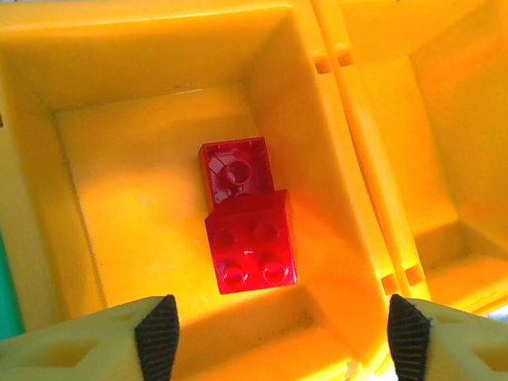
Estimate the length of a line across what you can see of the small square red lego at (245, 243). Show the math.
Physical size ≈ 3.2 cm
Endpoints: (211, 248), (289, 237)
Size in pixels = √((289 - 211)² + (248 - 237)²) = 79 px
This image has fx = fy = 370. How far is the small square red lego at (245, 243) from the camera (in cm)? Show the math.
Distance = focal length × physical size / size in pixels = 370 × 3.2 / 79 = 15.0 cm
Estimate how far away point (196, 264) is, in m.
0.191
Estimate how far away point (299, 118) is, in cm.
15.7
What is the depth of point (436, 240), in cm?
24.1
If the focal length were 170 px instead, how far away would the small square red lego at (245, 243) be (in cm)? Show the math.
Distance = focal length × physical size / size in pixels = 170 × 3.2 / 79 = 6.9 cm
